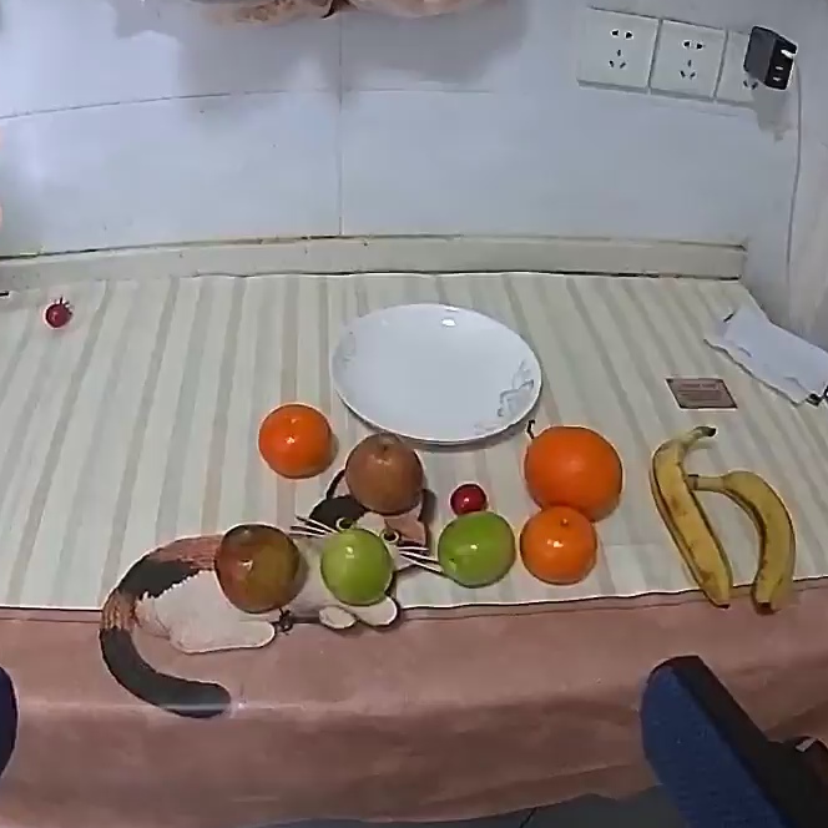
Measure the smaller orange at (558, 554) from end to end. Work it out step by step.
Real size: about 6.2 cm
Opposite edges: (558, 506), (558, 584)
Apparent size = 584 - 506 = 78 px
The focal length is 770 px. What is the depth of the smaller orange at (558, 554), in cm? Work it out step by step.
Depth = focal length * real size / apparent size = 770 * 6.2 / 78 = 61.2 cm
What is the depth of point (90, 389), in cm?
77.4
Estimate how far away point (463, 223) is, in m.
0.89
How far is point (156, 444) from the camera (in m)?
0.71
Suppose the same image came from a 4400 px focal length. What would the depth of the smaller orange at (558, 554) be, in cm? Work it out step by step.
Depth = focal length * real size / apparent size = 4400 * 6.2 / 78 = 349.7 cm
